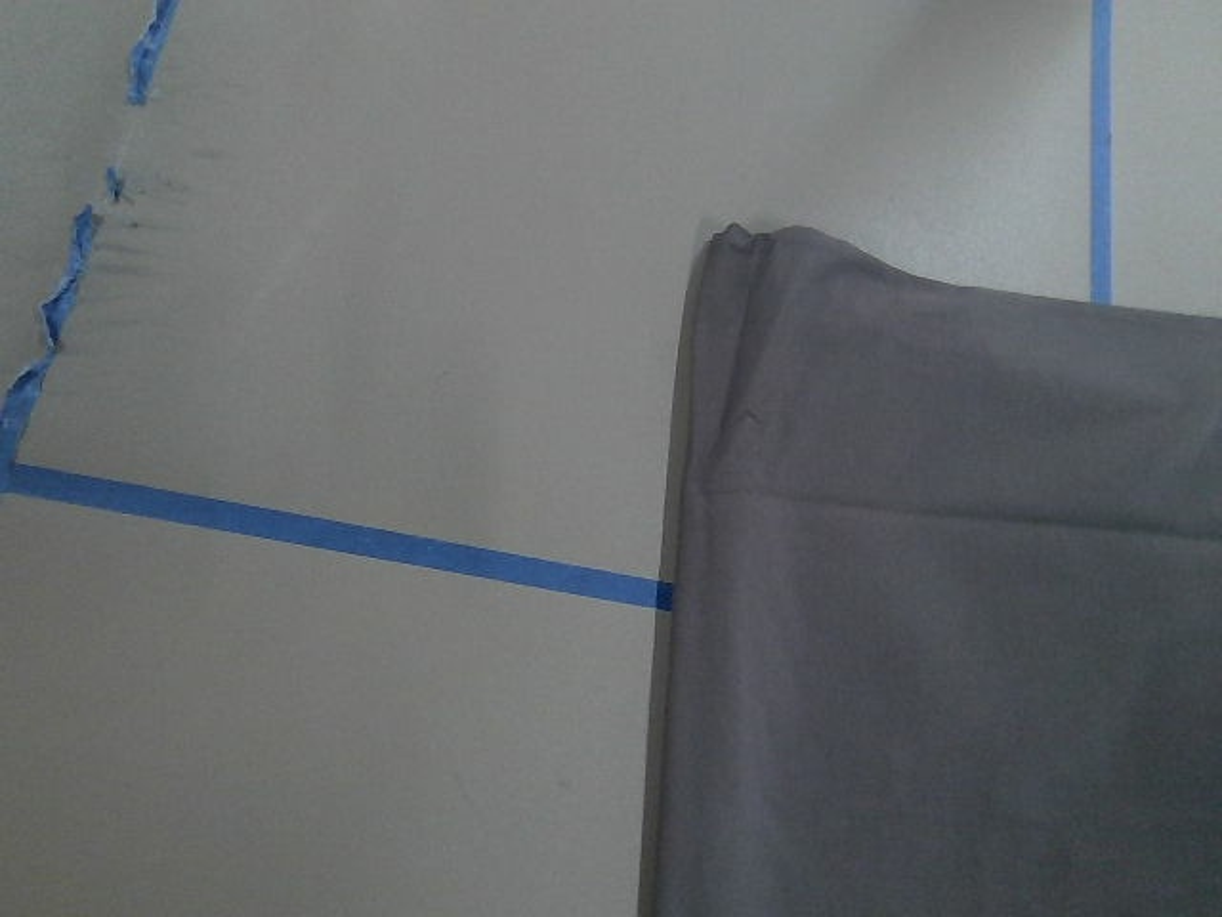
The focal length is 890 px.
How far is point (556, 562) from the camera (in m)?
0.315
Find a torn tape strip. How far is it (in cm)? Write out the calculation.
Position in the image: (125, 497)
Edges: (13, 477), (670, 597)
Apparent size = √((670 − 13)² + (597 − 477)²) = 668 px
Actual size ≈ 22.5 cm
Depth = focal length × actual size ÷ apparent size = 890 × 22.5 ÷ 668 = 30.0 cm
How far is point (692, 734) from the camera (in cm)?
30.6
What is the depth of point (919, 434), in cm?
35.0
